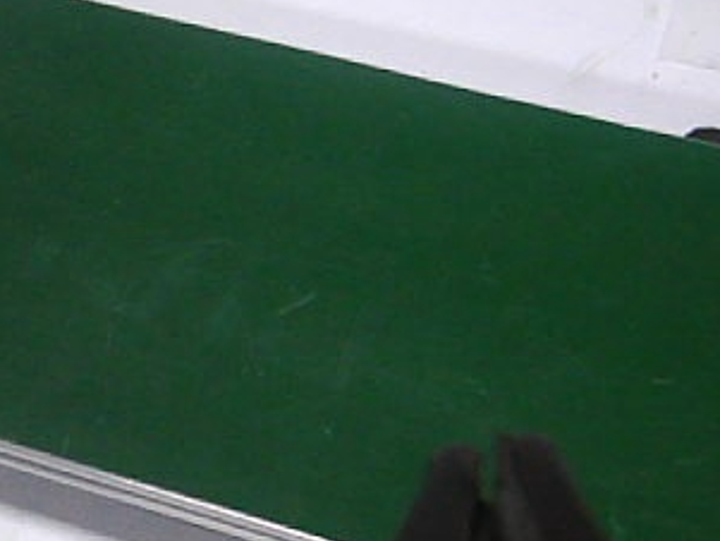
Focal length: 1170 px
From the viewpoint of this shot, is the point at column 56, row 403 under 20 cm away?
No.
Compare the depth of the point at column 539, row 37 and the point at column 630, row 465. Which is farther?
The point at column 539, row 37.
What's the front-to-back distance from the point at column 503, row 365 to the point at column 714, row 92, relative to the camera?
Approximately 11.8 cm.
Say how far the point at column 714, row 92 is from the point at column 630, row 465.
Approximately 19.2 cm.
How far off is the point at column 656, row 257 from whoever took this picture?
Approximately 32.7 cm.
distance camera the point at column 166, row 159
Approximately 36.7 cm.
